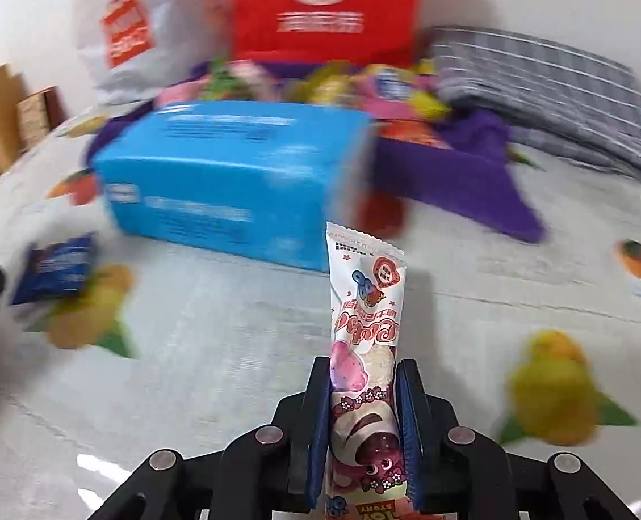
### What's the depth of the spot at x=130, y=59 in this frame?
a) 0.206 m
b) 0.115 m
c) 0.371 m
c

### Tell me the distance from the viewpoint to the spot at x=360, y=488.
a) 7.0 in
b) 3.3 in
b

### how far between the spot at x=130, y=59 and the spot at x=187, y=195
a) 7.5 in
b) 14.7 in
b

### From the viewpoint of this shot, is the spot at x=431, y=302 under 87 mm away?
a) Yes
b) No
b

